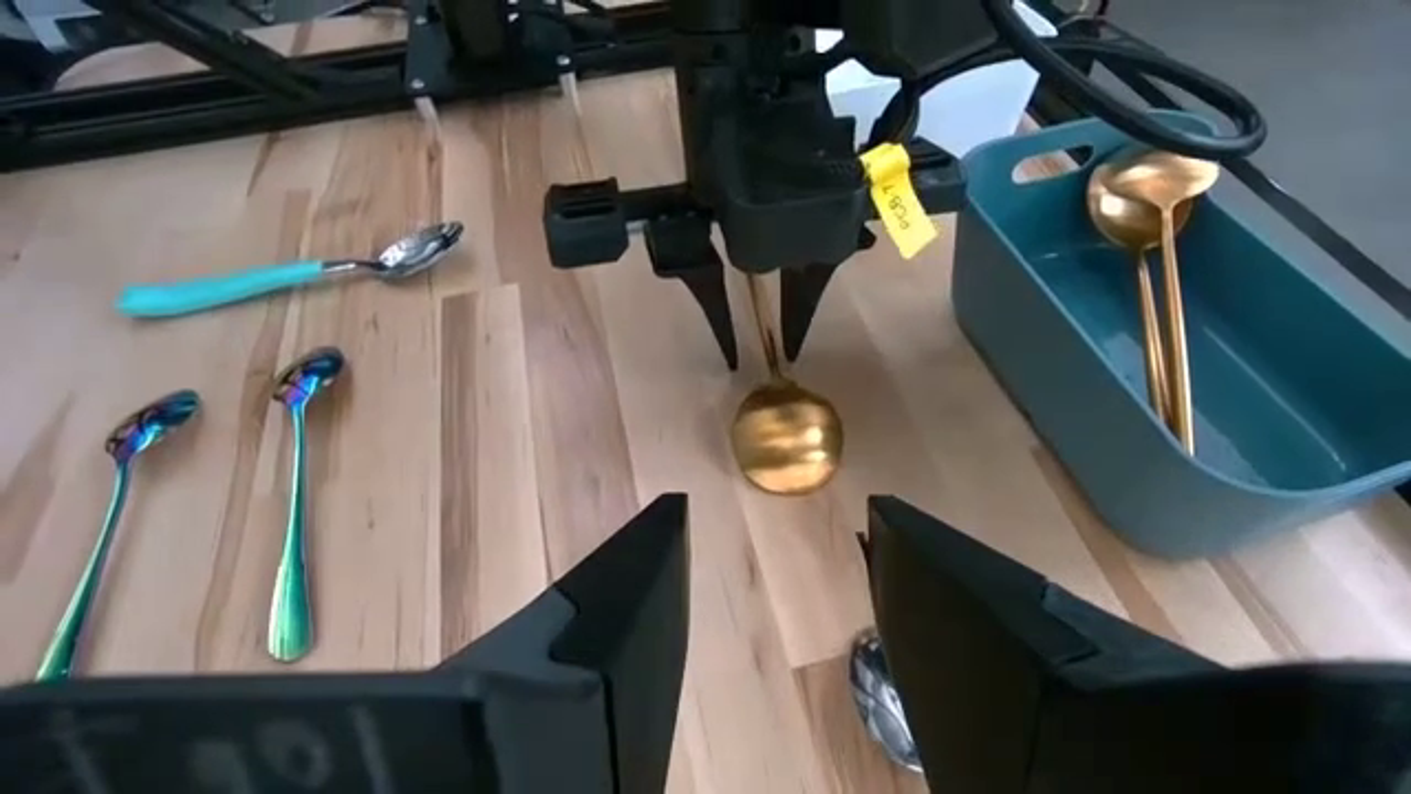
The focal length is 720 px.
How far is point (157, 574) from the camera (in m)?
0.31
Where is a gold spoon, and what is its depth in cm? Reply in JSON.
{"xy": [785, 433], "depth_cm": 32.0}
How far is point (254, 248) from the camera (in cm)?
44.6
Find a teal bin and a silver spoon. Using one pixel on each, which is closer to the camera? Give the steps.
Teal bin: pixel (1301, 378), depth ≈ 32.4 cm
Silver spoon: pixel (173, 298), depth ≈ 40.0 cm
Depths: 32.4 < 40.0
Closer: teal bin
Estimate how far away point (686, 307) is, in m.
0.40
